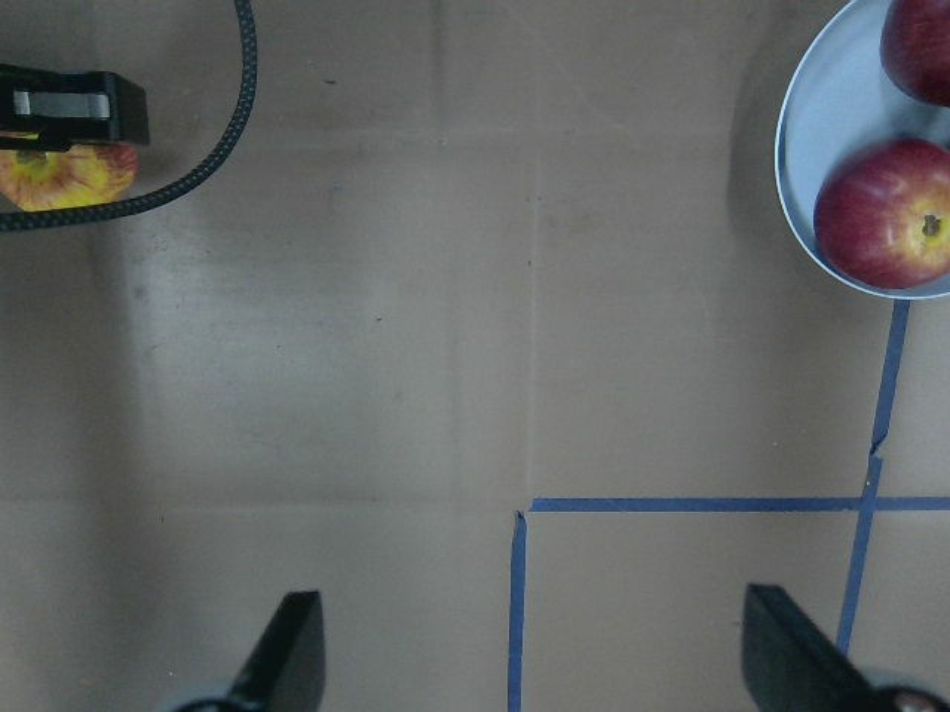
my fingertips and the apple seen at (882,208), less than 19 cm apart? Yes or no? No
